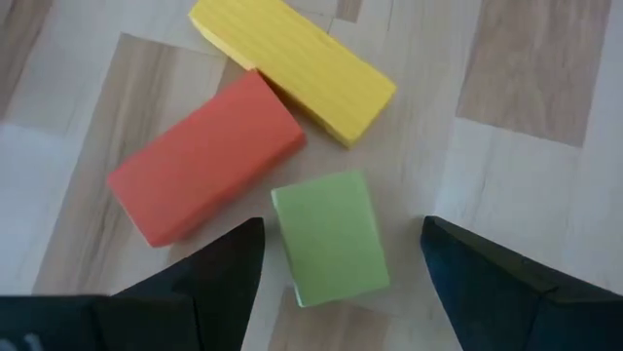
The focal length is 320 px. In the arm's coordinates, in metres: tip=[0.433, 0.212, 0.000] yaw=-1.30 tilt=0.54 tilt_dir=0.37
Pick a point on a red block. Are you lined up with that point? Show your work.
Red block: at (204, 155)
Going straight down, the gripper lands at: (345, 231)
Error right in the image ≈ -0.044 m
Error up in the image ≈ 0.024 m
Image right, in the arm's axes = (cos(yaw), sin(yaw)) = (cos(-1.30), sin(-1.30)) = (0.267, -0.964)
Image up, in the arm's axes = (-sin(yaw), cos(yaw)) = (0.964, 0.267)
Move = error right * image right + error up * image up = -0.044 * (0.267, -0.964) + 0.024 * (0.964, 0.267) = (0.011, 0.049) m
Target = tip + move = (0.433, 0.212) + (0.011, 0.049) = (0.444, 0.261) m
Distance to move = sqrt(0.011^2 + 0.049^2) = 0.050 m
Lined up (within 0.02 m)? 0.050 >= 0.02, so no
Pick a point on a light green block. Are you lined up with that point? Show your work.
Light green block: at (331, 237)
Going straight down, the gripper lands at: (345, 231)
Error right in the image ≈ -0.005 m
Error up in the image ≈ -0.002 m
Image right, in the arm's axes = (cos(yaw), sin(yaw)) = (cos(-1.30), sin(-1.30)) = (0.267, -0.964)
Image up, in the arm's axes = (-sin(yaw), cos(yaw)) = (0.964, 0.267)
Move = error right * image right + error up * image up = -0.005 * (0.267, -0.964) + (-0.002) * (0.964, 0.267) = (-0.003, 0.004) m
Target = tip + move = (0.433, 0.212) + (-0.003, 0.004) = (0.430, 0.216) m
Distance to move = sqrt((-0.003)^2 + 0.004^2) = 0.005 m
Lined up (within 0.02 m)? 0.005 < 0.02, so yes
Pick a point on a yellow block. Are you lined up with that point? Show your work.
Yellow block: at (292, 63)
Going straight down, the gripper lands at: (345, 231)
Error right in the image ≈ -0.016 m
Error up in the image ≈ 0.054 m
Image right, in the arm's axes = (cos(yaw), sin(yaw)) = (cos(-1.30), sin(-1.30)) = (0.267, -0.964)
Image up, in the arm's axes = (-sin(yaw), cos(yaw)) = (0.964, 0.267)
Move = error right * image right + error up * image up = -0.016 * (0.267, -0.964) + 0.054 * (0.964, 0.267) = (0.048, 0.030) m
Target = tip + move = (0.433, 0.212) + (0.048, 0.030) = (0.481, 0.242) m
Distance to move = sqrt(0.048^2 + 0.030^2) = 0.057 m
Lined up (within 0.02 m)? 0.057 >= 0.02, so no
